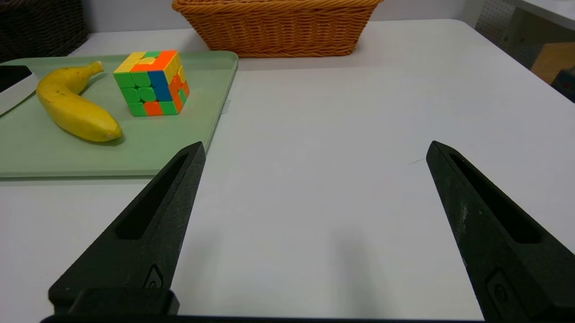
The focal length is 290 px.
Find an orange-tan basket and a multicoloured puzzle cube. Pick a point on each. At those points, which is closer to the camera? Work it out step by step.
Orange-tan basket: pixel (278, 27), depth ≈ 41.2 cm
Multicoloured puzzle cube: pixel (151, 82), depth ≈ 30.8 cm
Depths: 30.8 < 41.2
Closer: multicoloured puzzle cube
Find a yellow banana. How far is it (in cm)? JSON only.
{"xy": [72, 109], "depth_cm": 29.2}
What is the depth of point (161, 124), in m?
0.32
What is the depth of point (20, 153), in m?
0.29
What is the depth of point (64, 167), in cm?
27.7
